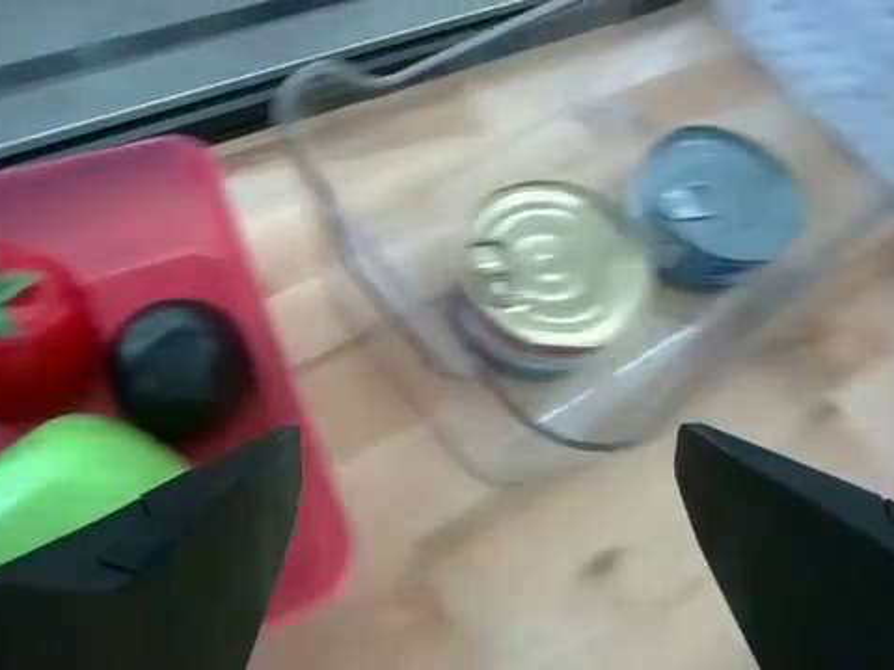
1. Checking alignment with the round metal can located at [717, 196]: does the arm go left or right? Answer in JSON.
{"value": "right"}
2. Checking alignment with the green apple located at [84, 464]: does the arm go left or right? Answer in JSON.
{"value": "left"}
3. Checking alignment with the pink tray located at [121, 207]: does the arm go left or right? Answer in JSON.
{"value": "left"}
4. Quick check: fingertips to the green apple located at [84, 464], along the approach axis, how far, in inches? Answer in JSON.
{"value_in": 2.2}
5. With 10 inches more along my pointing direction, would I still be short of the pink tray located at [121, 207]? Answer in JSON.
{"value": false}
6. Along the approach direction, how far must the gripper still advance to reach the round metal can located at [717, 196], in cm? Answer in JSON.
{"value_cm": 21.8}
